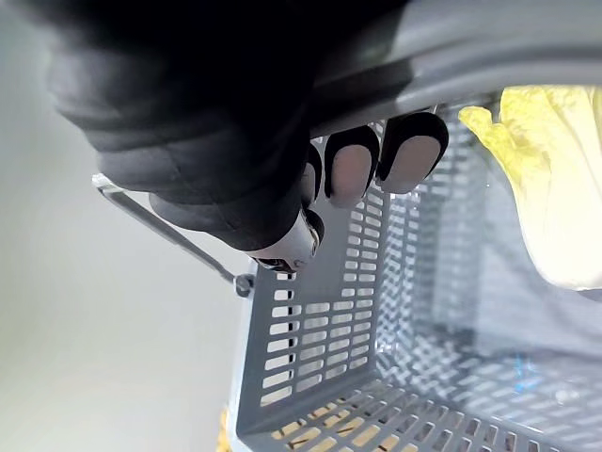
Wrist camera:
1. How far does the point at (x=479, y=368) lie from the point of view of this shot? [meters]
0.265 meters
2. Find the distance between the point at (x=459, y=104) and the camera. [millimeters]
289 millimeters
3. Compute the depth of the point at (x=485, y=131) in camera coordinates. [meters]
0.230 meters
